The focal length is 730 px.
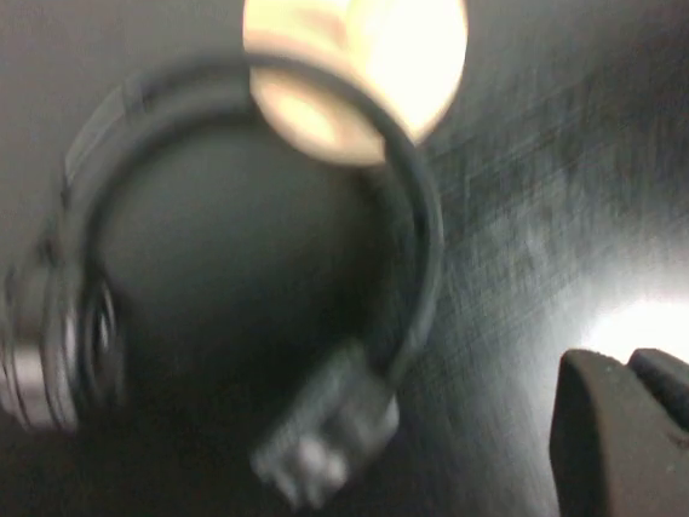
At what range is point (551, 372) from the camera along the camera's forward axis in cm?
29.8

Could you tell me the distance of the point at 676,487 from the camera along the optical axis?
2.94 inches

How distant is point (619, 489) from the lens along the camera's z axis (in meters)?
0.074

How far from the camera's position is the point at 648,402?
96 mm

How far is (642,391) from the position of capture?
0.325 ft

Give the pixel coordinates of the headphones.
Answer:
(419, 217)

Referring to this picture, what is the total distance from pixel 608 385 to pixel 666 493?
3.0cm

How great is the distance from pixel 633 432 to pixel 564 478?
1.01 inches

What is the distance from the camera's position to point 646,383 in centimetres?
10.5

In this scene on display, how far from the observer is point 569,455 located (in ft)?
0.355

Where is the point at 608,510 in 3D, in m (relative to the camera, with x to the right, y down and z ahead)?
(0.025, 0.024, 0.070)

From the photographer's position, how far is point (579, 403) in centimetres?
10.3

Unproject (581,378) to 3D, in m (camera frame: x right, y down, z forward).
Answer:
(0.034, 0.017, 0.106)
